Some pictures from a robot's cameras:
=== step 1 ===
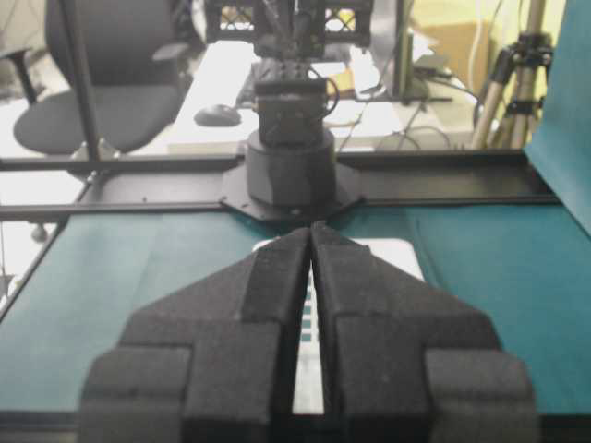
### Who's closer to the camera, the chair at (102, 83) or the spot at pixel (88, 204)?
The spot at pixel (88, 204)

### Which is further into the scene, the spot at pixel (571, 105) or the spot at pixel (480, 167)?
The spot at pixel (480, 167)

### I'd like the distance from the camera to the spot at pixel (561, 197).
Approximately 69.2cm

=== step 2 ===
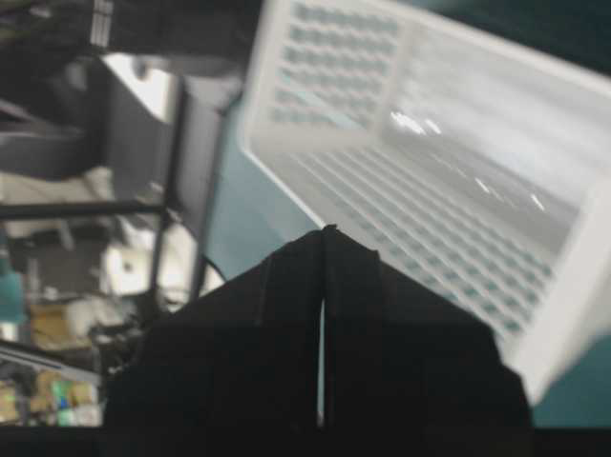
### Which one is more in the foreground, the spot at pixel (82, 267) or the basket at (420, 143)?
The basket at (420, 143)

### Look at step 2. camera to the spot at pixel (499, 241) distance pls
Approximately 37.8cm

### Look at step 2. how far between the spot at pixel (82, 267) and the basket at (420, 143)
Approximately 231.6cm

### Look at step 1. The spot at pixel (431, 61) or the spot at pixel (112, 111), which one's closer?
The spot at pixel (431, 61)

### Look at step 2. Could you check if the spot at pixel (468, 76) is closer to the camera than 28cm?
No

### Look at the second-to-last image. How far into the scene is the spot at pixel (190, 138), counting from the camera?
Approximately 121.4cm

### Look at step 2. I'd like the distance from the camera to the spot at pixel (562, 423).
Approximately 36.4cm

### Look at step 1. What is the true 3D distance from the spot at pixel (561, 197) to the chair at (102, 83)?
Approximately 158.6cm

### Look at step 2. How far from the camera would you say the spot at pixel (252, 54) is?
Approximately 62.7cm

